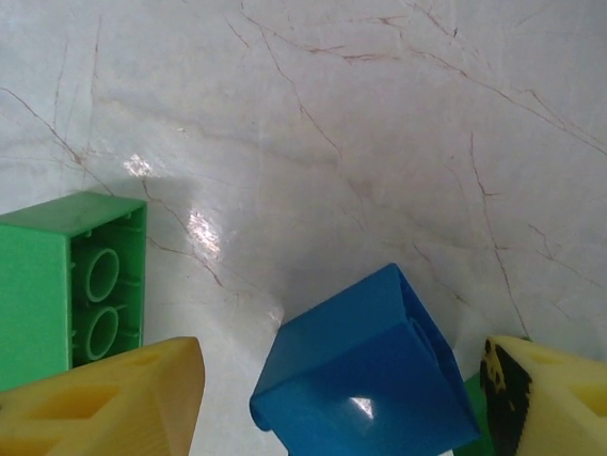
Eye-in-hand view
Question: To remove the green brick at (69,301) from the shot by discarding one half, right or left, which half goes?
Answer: left

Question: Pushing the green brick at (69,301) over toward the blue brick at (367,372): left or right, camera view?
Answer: right

